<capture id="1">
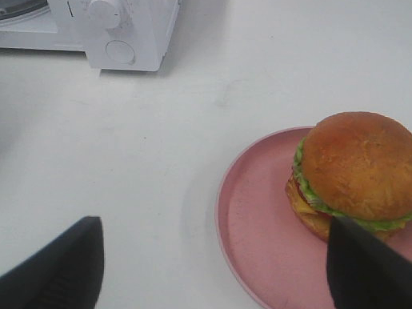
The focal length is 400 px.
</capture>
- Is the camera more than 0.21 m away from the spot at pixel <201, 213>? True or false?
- True
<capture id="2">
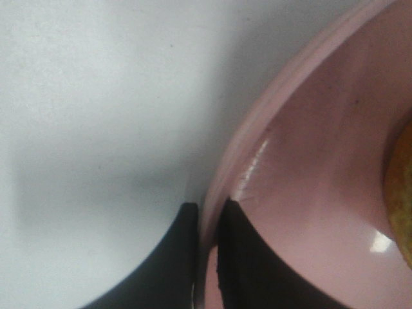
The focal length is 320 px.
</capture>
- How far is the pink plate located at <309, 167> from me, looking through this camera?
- 0.114 m
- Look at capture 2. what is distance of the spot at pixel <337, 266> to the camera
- 0.132 m
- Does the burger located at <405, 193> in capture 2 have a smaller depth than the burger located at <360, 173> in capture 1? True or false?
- True
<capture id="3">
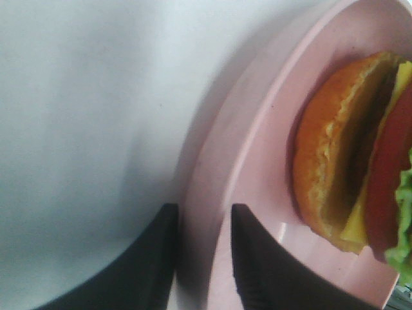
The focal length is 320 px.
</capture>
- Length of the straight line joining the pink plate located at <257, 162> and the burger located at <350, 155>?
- 0.042 m
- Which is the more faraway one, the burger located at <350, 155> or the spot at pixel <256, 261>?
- The burger located at <350, 155>
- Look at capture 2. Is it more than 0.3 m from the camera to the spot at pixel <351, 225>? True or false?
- False
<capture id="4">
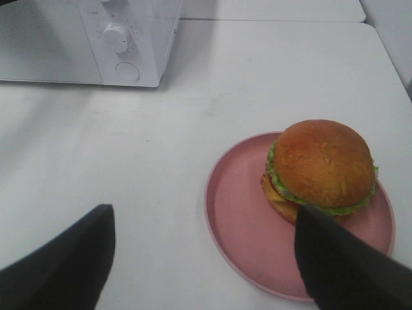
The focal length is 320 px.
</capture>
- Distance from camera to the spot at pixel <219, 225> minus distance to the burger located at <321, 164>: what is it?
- 0.065 m
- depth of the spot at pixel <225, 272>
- 0.345 m
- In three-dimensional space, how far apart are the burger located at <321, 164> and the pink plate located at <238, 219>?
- 0.122 m
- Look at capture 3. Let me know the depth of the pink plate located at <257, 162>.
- 0.144 m
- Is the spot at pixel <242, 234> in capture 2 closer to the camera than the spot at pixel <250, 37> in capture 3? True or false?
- True
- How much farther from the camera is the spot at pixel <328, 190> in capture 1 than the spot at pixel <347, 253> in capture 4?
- 0.234 m
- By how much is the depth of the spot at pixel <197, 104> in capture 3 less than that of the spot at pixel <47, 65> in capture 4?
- 0.386 m
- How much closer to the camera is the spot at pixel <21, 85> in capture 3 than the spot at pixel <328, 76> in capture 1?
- 0.445 m
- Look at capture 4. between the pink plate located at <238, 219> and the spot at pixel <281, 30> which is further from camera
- The spot at pixel <281, 30>
